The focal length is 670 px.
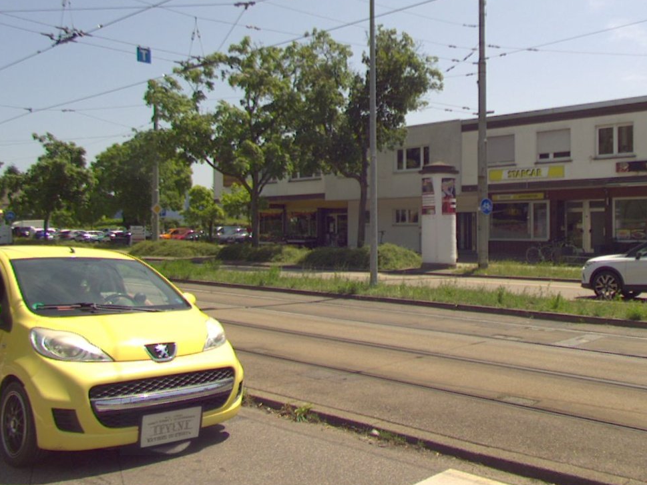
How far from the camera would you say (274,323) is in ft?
37.4

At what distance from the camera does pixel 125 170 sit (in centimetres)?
5578

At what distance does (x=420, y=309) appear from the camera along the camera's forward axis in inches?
508

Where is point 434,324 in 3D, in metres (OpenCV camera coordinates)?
(1.84, 1.32, 10.97)

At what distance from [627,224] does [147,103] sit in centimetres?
2519

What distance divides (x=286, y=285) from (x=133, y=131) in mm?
43609

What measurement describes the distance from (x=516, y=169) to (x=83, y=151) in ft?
125

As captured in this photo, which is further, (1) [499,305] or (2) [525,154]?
(2) [525,154]

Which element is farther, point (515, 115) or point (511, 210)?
point (511, 210)

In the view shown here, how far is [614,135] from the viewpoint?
90.6 feet

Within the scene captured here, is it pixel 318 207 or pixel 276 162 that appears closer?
pixel 276 162

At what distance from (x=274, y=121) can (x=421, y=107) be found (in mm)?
8504

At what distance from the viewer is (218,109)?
31.5m

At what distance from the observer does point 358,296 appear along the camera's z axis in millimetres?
14585

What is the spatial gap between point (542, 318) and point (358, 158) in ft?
58.9

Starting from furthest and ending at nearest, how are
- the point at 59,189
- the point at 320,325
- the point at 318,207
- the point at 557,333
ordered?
the point at 59,189, the point at 318,207, the point at 320,325, the point at 557,333

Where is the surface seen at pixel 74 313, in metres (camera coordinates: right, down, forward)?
(-2.21, 0.62, 6.20)

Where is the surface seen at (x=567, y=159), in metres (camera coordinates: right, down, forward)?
(11.06, -3.65, 29.29)

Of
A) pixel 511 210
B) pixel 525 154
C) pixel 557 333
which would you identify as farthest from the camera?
pixel 511 210

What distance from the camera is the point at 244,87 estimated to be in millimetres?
33505

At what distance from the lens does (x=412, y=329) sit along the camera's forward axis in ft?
34.8

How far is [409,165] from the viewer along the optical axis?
1538 inches

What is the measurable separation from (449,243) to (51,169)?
3755 centimetres
